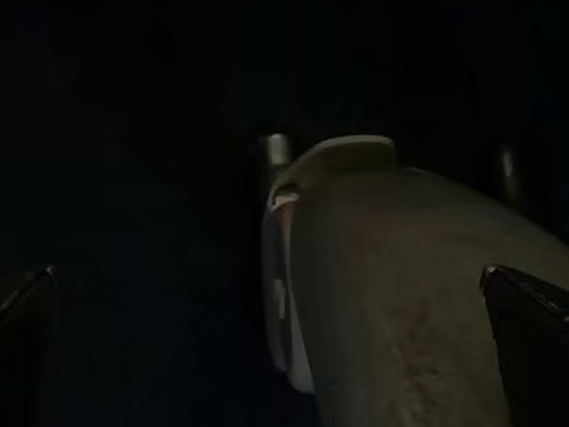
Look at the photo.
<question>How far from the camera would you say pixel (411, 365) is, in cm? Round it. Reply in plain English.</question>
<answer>Pixel (411, 365) appears at a camera distance of 14 cm.</answer>
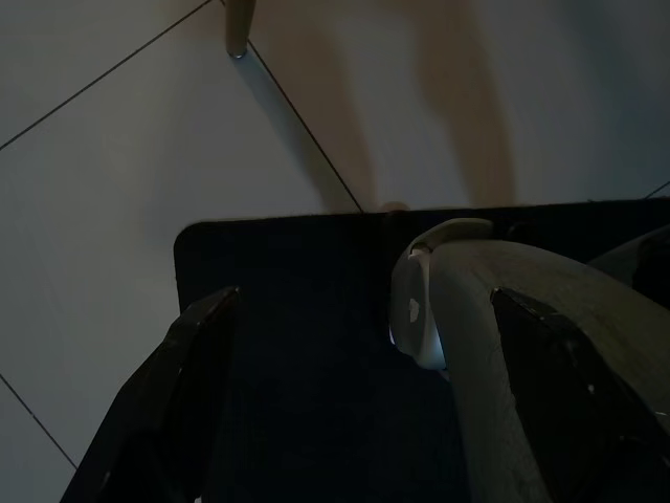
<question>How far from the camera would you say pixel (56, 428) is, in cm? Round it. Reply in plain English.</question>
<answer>Pixel (56, 428) appears at a camera distance of 60 cm.</answer>
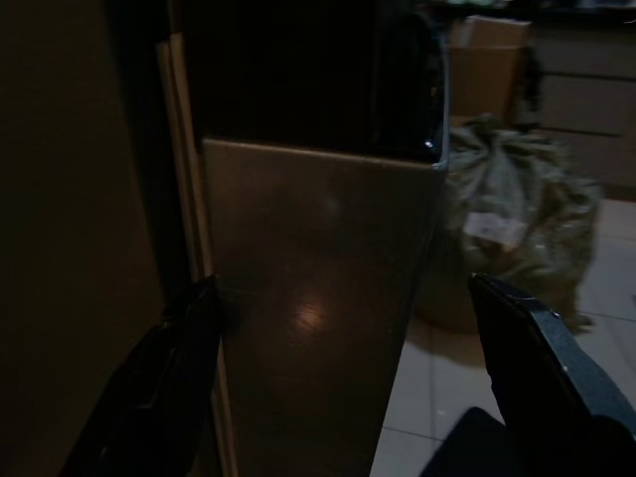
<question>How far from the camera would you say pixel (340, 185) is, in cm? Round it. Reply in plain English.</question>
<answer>Pixel (340, 185) appears at a camera distance of 8 cm.</answer>
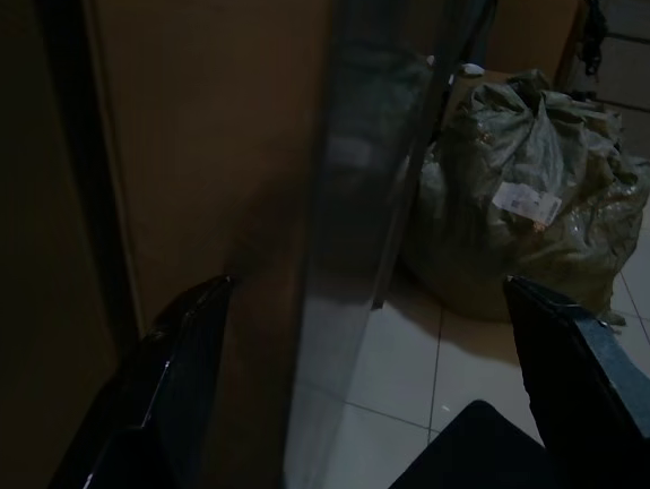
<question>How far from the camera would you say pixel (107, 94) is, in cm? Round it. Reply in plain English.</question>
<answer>Pixel (107, 94) appears at a camera distance of 9 cm.</answer>
